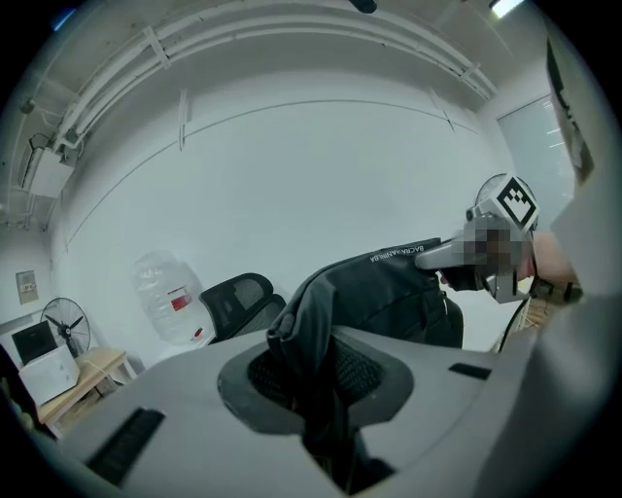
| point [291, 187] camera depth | 78.6 centimetres |
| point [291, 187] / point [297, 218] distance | 18.3 centimetres |
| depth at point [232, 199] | 75.6 centimetres |
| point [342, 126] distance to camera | 78.8 centimetres |
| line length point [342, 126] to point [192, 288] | 139.4 centimetres |
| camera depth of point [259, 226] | 78.3 centimetres |
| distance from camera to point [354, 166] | 81.4 centimetres |
